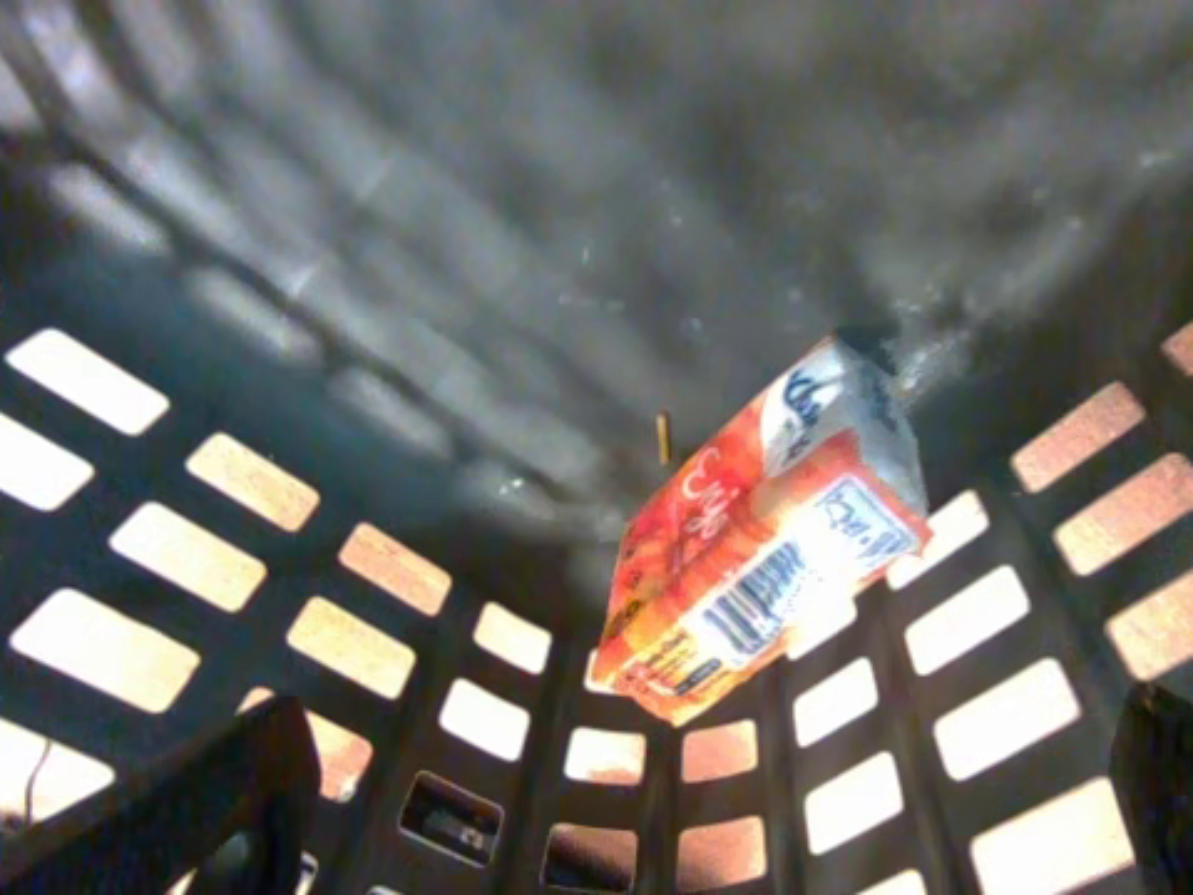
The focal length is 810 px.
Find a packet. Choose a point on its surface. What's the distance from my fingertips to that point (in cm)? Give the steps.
Where the fingertips would meet: pixel (712, 734), depth ≈ 9.5 cm
Packet: pixel (776, 525), depth ≈ 14.7 cm
Forward = object depth − fingertip depth = 14.7 − 9.5 = 5.2 cm
Right of the fingertips ≈ 1.1 cm
Down from the fingertips ≈ -2.0 cm
Straight-line distance = √(forward² + right² + down²) = √(5.2² + 1.1² + (-2.0)²) = 5.7 cm
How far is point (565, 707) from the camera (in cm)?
19.2
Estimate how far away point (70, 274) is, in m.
0.164
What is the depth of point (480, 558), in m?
0.200
